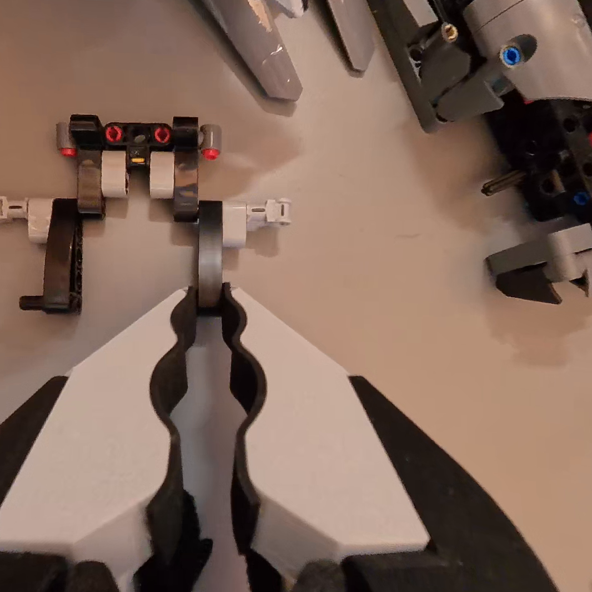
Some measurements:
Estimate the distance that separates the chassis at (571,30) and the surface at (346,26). About 7.0 cm.
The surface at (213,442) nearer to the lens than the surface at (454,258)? Yes.
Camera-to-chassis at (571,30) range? About 15.1 cm.
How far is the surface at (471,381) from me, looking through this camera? About 18.4 cm.
